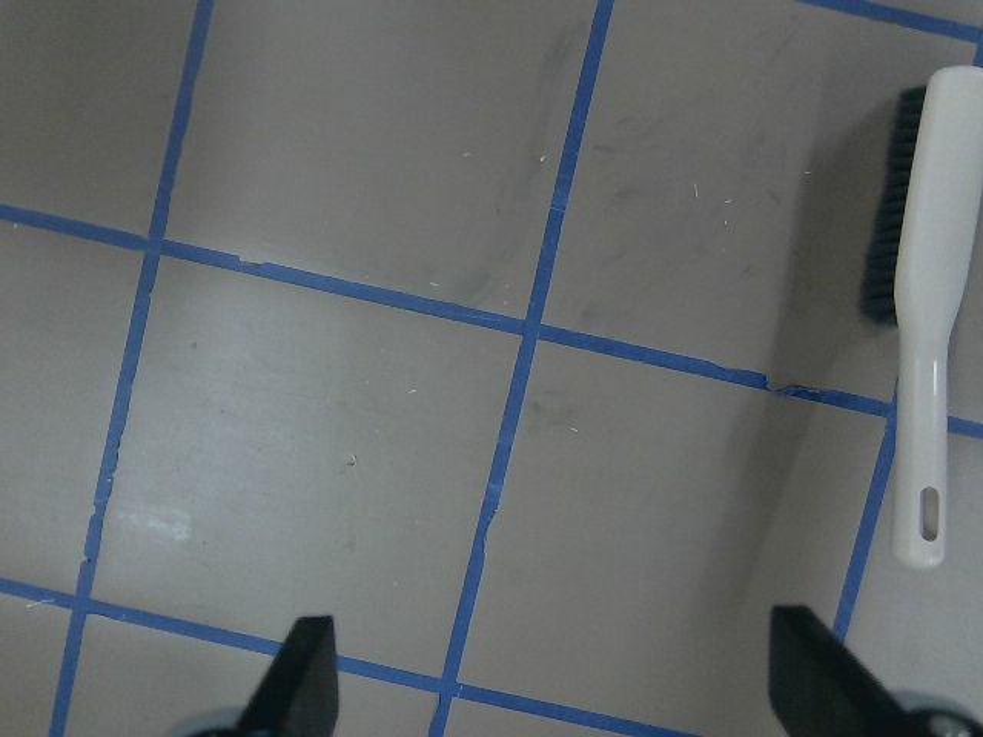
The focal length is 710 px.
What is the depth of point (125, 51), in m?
0.443
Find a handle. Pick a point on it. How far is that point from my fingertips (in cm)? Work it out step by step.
Where the fingertips would meet: at (547, 627), depth ≈ 16.0 cm
Handle: at (919, 452), depth ≈ 37.5 cm
Forward = object depth - fingertip depth = 37.5 - 16.0 = 21.5 cm
Right of the fingertips ≈ 21.3 cm
Down from the fingertips ≈ -1.5 cm
Straight-line distance = sqrt(forward^2 + right^2 + down^2) = sqrt(21.5^2 + 21.3^2 + (-1.5)^2) = 30.3 cm
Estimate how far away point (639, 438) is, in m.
0.453
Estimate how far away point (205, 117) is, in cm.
44.4
